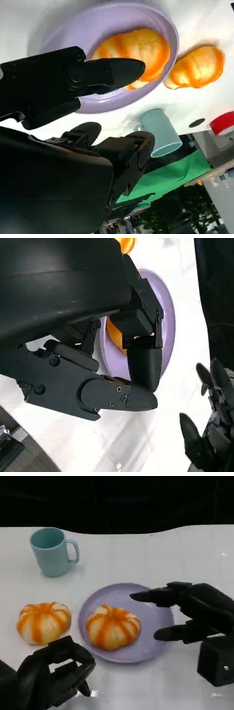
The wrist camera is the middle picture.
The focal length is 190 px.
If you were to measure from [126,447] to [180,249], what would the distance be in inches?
16.08

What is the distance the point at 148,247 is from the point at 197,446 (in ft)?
1.03

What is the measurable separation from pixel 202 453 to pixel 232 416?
0.224 feet

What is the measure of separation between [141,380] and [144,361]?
14 mm

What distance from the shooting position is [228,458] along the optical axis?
20.6cm

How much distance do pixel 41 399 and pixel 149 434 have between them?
14.62 inches

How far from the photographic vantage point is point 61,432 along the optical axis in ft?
0.81

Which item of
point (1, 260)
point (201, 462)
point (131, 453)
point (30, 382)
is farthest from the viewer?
point (131, 453)

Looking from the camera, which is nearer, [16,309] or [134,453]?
[16,309]

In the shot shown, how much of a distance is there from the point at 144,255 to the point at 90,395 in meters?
0.29

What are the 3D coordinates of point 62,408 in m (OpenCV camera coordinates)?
(-0.023, 0.023, 0.084)

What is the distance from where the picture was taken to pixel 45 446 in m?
0.24

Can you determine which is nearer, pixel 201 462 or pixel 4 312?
pixel 4 312

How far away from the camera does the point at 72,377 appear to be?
0.09 meters

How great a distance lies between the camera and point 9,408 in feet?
0.66

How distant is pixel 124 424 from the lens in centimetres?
34.2

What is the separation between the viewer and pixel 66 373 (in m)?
0.08

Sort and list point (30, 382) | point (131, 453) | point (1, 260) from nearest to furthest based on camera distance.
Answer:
point (1, 260) → point (30, 382) → point (131, 453)

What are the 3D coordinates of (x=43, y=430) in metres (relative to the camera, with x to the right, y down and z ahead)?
(-0.086, 0.089, 0.231)

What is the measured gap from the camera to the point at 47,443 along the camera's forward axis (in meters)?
0.24

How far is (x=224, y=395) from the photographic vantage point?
0.22 meters

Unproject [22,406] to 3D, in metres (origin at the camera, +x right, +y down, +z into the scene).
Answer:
(-0.099, 0.055, 0.210)

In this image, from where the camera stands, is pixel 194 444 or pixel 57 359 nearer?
pixel 57 359
